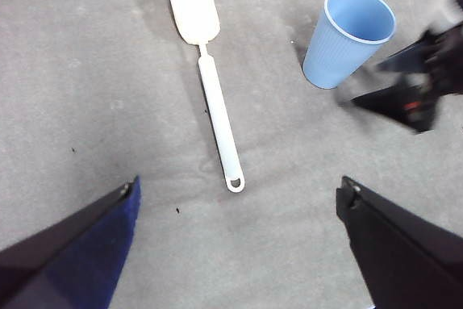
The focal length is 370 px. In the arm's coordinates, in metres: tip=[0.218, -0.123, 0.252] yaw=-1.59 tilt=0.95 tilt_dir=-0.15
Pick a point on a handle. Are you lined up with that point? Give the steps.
Handle: at (226, 143)
Going straight down, the gripper lands at: (191, 291)
Offset right in the picture ≈ 0.026 m
Offset up in the picture ≈ 0.145 m
Picture right, in the arm's axes = (cos(yaw), sin(yaw)) = (cos(-1.59), sin(-1.59)) = (-0.019, -1.000)
Picture up, in the arm's axes = (-sin(yaw), cos(yaw)) = (1.000, -0.019)
Move = offset right · picture right + offset up · picture up = 0.026 · (-0.019, -1.000) + 0.145 · (1.000, -0.019) = (0.145, -0.029) m
Target = tip + move = (0.218, -0.123) + (0.145, -0.029) = (0.363, -0.152) m
Distance to move = √(0.145² + (-0.029)²) = 0.148 m
Lined up (within 0.02 m)? 0.148 ≥ 0.02, so no
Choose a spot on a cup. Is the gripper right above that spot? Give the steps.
Cup: at (356, 22)
Going straight down, the gripper lands at: (191, 291)
Offset right in the picture ≈ 0.168 m
Offset up in the picture ≈ 0.279 m
Picture right, in the arm's axes = (cos(yaw), sin(yaw)) = (cos(-1.59), sin(-1.59)) = (-0.019, -1.000)
Picture up, in the arm's axes = (-sin(yaw), cos(yaw)) = (1.000, -0.019)
Move = offset right · picture right + offset up · picture up = 0.168 · (-0.019, -1.000) + 0.279 · (1.000, -0.019) = (0.276, -0.173) m
Target = tip + move = (0.218, -0.123) + (0.276, -0.173) = (0.494, -0.296) m
Distance to move = √(0.276² + (-0.173)²) = 0.326 m
Lined up (within 0.02 m)? 0.326 ≥ 0.02, so no
